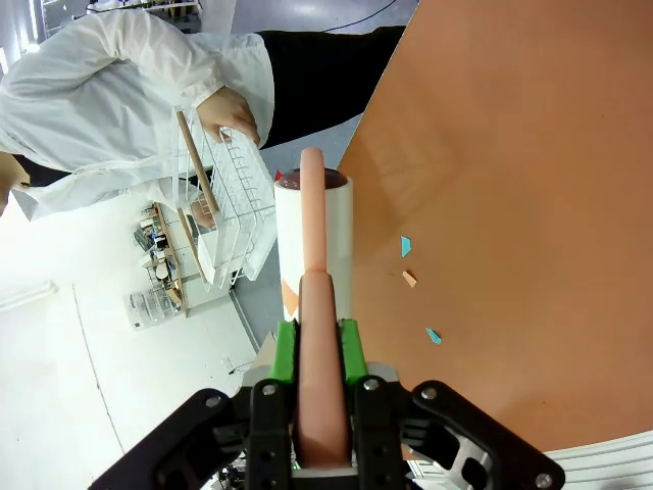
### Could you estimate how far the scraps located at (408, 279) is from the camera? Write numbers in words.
Sixty-one centimetres.

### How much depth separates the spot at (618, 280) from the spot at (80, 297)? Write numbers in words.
Four hundred centimetres.

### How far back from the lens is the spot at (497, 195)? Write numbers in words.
Forty-one centimetres.

